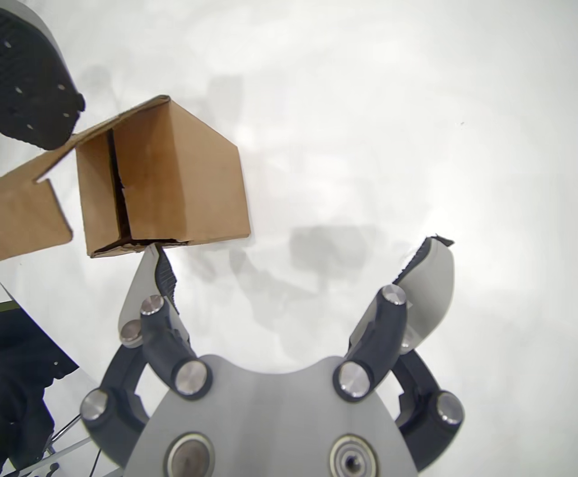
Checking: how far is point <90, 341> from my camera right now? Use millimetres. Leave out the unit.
265
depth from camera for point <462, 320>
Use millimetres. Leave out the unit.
154
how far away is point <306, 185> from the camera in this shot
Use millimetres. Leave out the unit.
183
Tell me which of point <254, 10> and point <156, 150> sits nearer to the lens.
point <156, 150>
